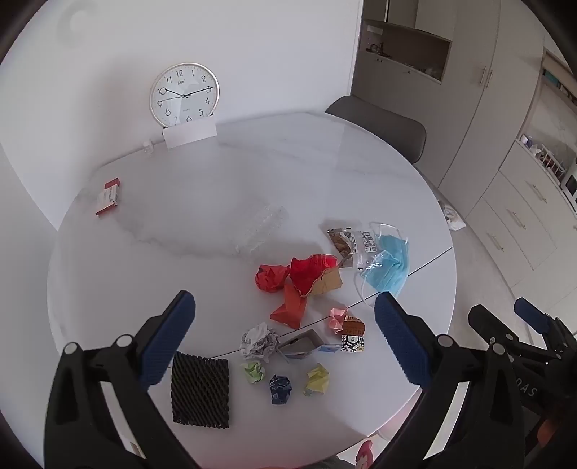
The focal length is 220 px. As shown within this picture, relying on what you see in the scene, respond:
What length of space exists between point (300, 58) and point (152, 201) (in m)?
0.74

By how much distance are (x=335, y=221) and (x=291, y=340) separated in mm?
284

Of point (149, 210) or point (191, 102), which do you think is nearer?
point (149, 210)

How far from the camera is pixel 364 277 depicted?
0.41 m

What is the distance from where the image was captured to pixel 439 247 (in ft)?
1.51

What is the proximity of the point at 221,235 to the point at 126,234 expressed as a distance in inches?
10.25

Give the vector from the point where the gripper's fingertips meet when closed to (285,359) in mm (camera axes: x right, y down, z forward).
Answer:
(2, 167, 187)

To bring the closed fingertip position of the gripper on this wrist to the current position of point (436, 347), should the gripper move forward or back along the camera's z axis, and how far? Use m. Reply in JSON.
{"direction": "back", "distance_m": 0.070}

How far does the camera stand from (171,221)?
47.9 cm

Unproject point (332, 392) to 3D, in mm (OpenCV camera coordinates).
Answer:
(77, 253, 285)

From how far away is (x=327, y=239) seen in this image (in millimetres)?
465

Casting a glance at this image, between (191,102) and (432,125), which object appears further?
(432,125)

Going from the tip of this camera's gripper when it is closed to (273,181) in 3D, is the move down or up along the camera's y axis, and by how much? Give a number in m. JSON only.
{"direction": "up", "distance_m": 0.172}

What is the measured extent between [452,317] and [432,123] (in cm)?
161.4

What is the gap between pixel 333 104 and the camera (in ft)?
2.94

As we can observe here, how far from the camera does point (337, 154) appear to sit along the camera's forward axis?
0.66 m

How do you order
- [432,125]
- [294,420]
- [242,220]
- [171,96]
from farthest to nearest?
[432,125] > [171,96] > [242,220] > [294,420]

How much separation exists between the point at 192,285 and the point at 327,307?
25.5 cm

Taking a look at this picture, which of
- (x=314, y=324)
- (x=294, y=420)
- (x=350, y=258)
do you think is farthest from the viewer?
(x=350, y=258)

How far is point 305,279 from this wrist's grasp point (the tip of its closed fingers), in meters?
0.25

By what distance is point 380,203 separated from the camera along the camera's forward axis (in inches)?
21.16

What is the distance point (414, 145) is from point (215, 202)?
0.78m

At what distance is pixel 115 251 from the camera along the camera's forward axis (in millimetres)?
422

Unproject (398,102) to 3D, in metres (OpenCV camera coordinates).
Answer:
(1.168, -1.347, 1.763)

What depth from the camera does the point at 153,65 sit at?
18.71 inches

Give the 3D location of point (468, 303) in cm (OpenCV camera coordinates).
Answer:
(128.3, 47.9, 108.7)
